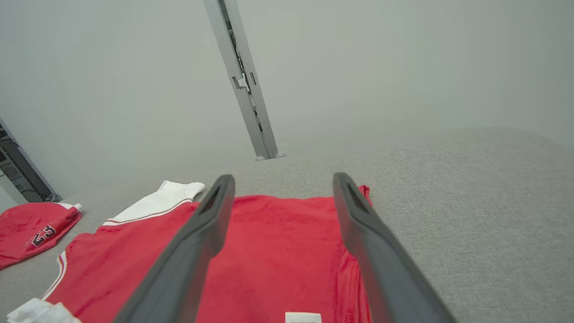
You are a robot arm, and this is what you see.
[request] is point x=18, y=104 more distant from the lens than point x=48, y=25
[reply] yes
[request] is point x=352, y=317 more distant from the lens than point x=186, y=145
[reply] no
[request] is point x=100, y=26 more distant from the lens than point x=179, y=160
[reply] no
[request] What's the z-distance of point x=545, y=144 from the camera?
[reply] approximately 0.360 meters
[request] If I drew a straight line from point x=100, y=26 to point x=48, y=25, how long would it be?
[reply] approximately 0.188 meters
